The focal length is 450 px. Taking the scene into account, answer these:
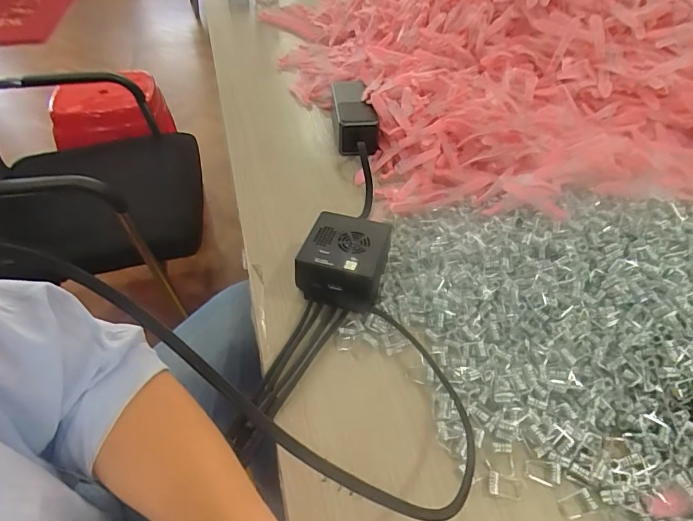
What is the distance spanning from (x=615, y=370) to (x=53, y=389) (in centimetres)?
38.9

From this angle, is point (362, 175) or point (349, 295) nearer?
point (349, 295)

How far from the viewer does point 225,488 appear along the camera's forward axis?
0.259m

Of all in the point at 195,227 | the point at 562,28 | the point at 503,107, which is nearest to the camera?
the point at 503,107

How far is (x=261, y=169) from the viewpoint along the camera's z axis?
0.605 meters

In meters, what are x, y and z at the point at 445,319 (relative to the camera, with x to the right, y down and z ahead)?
(0.088, 0.053, 0.396)

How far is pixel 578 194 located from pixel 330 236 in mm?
259

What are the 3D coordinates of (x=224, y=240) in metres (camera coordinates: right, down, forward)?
(-0.453, -0.074, 1.658)

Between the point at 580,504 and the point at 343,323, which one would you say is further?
the point at 343,323

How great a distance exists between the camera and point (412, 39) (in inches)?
29.01

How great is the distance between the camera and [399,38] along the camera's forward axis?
2.432 ft

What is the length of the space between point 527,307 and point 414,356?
4.23 inches

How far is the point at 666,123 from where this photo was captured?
569 mm

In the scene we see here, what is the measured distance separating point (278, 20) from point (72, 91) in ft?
2.559

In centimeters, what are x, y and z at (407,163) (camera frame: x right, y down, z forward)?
(7.6, -12.1, 55.8)

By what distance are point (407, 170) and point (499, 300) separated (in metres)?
0.228

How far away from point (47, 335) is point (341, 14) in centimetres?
96.6

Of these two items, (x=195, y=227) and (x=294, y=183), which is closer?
(x=294, y=183)

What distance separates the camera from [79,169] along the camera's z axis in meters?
1.299

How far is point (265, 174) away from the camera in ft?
1.951

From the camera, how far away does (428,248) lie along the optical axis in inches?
17.71

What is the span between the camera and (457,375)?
1.180 ft

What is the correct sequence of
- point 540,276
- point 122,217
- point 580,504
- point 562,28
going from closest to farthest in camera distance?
point 580,504
point 540,276
point 562,28
point 122,217
